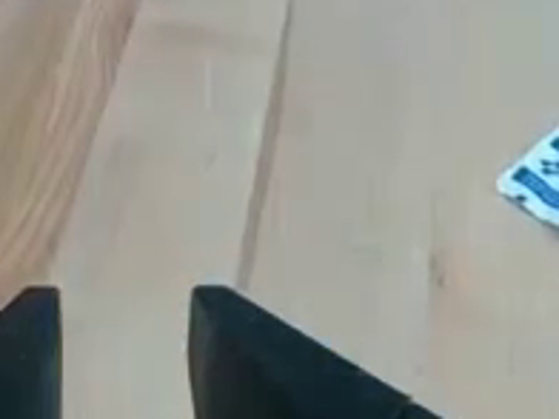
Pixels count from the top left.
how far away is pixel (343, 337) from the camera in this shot 22.4 centimeters
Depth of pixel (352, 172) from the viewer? 25.4 centimeters
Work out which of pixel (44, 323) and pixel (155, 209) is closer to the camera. pixel (44, 323)
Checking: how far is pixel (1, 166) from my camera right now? 24.1 centimeters
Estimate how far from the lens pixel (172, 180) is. 24.5 centimeters
